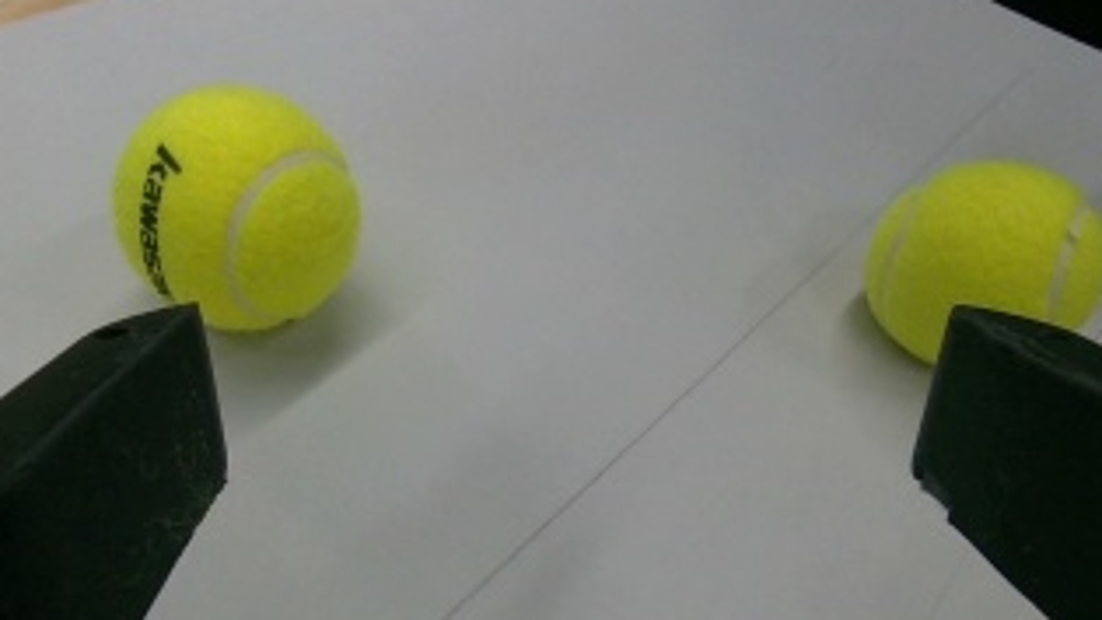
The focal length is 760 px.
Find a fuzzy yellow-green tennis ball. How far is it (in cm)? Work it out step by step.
Pixel: (236, 187)
Edge pixels: (113, 206), (358, 206)
Size in the image = 358 - 113 = 245 px
Actual size ≈ 6.1 cm
Depth = focal length · actual size / size in the image = 760 · 6.1 / 245 = 18.9 cm
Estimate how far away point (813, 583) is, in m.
0.21
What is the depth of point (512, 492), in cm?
21.1
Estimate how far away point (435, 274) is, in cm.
25.5
